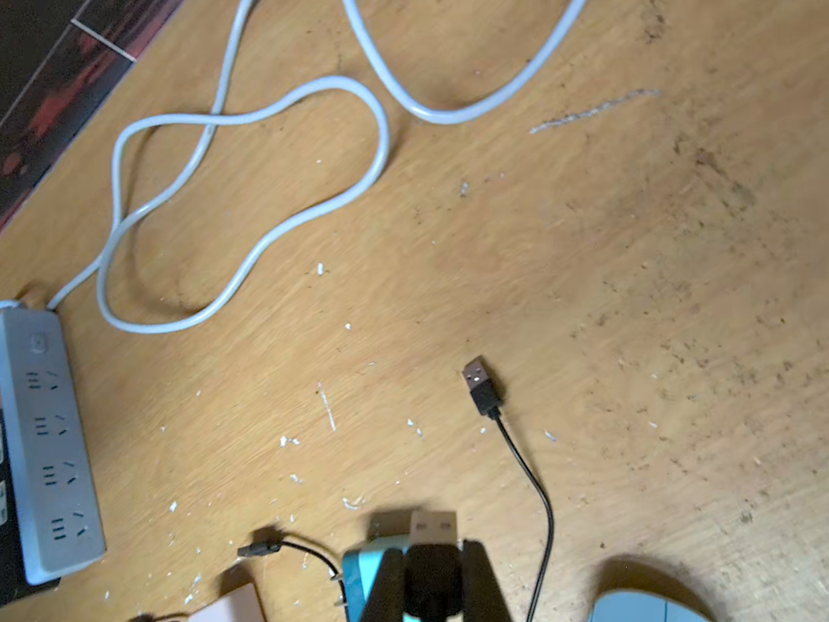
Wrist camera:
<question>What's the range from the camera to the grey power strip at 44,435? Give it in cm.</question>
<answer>around 35.6 cm</answer>
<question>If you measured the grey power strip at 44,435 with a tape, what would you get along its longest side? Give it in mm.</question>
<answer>around 228 mm</answer>
